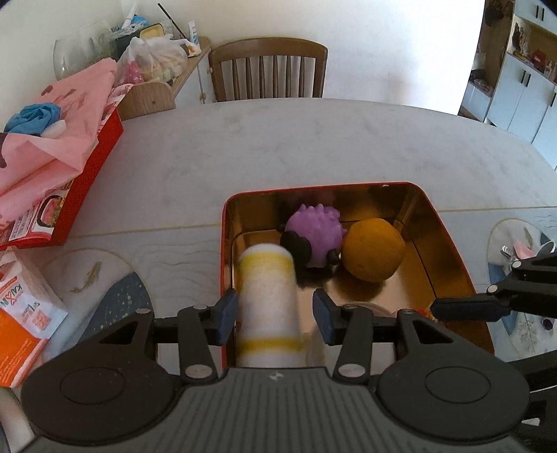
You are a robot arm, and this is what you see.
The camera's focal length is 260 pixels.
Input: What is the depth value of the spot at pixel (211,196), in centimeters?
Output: ~29.9 centimeters.
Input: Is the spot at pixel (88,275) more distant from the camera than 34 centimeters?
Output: No.
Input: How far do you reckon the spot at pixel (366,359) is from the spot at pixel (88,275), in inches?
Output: ~11.4 inches.
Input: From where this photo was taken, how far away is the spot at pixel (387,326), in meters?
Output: ~0.092 meters.
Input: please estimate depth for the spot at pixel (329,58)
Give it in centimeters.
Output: ~90.6 centimeters.
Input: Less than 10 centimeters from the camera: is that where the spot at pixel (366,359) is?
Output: Yes.
